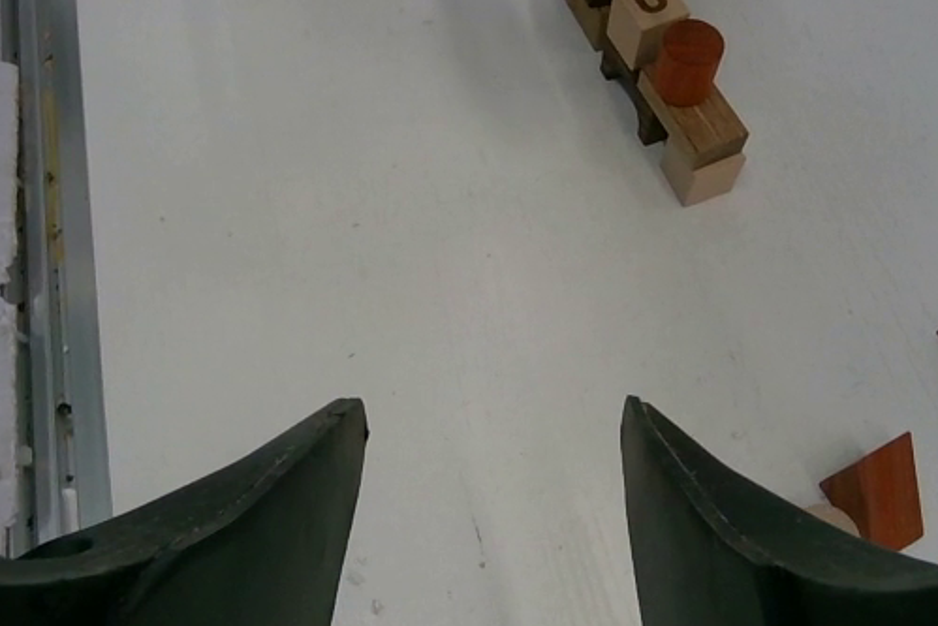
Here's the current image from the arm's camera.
Quick check: the red-brown cylinder located at 692,46 wider than 0.06 meters?
Answer: No
From where this photo was taken, how far away is the tan block located at 645,6?
Answer: The tan block located at 645,6 sits about 0.371 meters away.
For this image, determine the depth of the red-brown cylinder located at 692,46.
Answer: Maybe 0.343 meters.
